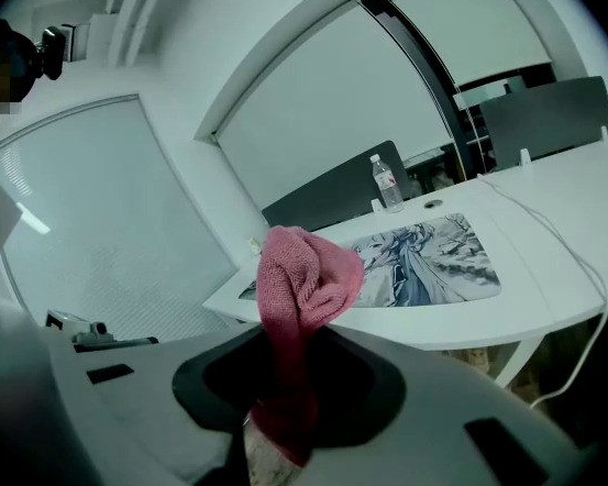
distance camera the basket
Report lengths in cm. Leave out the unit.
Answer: basket not visible
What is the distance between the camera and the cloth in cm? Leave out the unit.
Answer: 9.3
